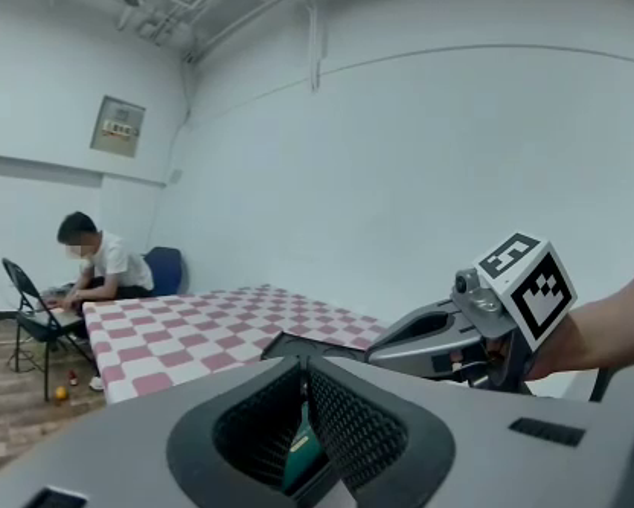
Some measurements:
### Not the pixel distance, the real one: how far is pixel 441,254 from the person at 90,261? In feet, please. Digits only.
7.0

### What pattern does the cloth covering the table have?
A pink and white checked pattern

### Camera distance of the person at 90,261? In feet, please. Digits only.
3.9

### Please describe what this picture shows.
A gripper holds a green item in the foreground near a table with a checked cloth, while a hand holds another device with a marker cube on the right and a person in a white shirt sits in the background of a white-walled room.

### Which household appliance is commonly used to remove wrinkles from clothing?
An iron

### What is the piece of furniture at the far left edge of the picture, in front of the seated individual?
It is a dark folding chair.

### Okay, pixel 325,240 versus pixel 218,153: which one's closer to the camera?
pixel 325,240

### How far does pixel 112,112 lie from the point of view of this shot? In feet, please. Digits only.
5.0

